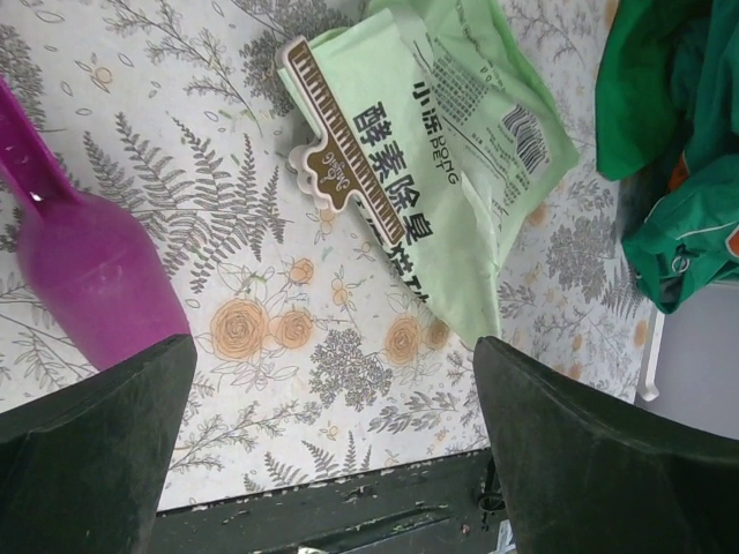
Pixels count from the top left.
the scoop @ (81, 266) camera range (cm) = 21.1
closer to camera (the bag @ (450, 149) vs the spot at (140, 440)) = spot at (140, 440)
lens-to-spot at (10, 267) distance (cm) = 22.6
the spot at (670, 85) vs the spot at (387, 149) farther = spot at (670, 85)
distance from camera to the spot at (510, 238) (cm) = 41.9
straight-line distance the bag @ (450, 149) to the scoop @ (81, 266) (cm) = 25.0
